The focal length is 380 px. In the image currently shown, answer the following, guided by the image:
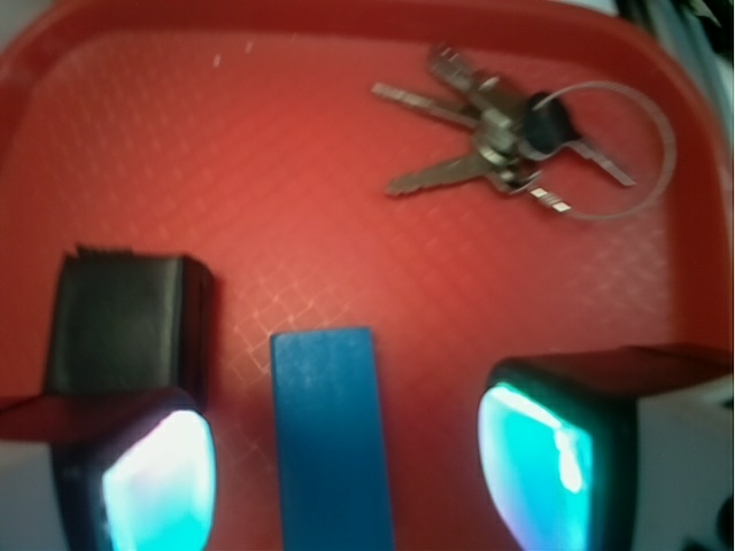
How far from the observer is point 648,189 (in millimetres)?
136

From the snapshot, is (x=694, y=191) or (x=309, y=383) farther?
(x=694, y=191)

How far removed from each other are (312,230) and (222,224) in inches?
1.28

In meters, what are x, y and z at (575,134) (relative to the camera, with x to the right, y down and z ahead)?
(0.084, -0.054, 0.135)

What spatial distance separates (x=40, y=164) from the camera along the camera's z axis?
140mm

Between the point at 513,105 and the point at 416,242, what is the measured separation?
6.3 cm

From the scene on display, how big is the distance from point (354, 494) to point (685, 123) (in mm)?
180

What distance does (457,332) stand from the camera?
12.5cm

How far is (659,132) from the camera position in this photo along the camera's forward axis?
0.141 metres

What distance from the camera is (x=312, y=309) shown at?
12.7 cm

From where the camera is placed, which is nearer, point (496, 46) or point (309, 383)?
point (309, 383)

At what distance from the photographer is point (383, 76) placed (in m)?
0.147

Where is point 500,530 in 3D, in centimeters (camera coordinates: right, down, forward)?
(4.7, 7.7, 11.2)

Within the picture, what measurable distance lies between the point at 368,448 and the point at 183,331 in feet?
0.202

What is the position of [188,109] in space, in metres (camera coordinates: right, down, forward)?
(-0.063, -0.067, 0.144)

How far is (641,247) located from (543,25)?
94 mm

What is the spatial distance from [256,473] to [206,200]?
0.310 ft

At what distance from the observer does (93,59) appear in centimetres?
15.1

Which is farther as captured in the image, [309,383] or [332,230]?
[332,230]

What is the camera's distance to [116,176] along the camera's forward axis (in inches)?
5.45

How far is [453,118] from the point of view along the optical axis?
14.1cm
